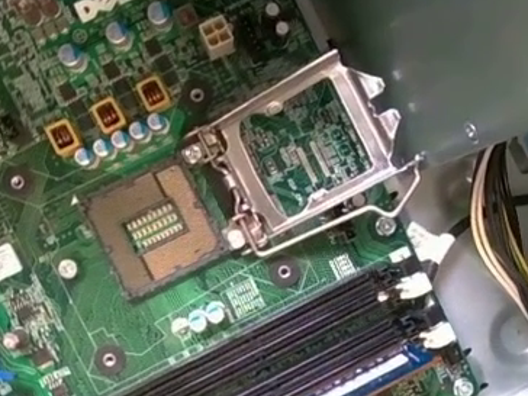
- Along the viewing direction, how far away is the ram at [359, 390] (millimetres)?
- 194 millimetres
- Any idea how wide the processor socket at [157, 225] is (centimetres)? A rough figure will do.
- 4 centimetres
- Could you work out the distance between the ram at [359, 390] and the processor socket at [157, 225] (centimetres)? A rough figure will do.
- 9 centimetres
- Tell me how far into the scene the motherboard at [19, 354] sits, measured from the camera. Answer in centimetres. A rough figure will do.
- 22 centimetres
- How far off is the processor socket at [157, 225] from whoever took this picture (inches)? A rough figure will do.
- 8 inches
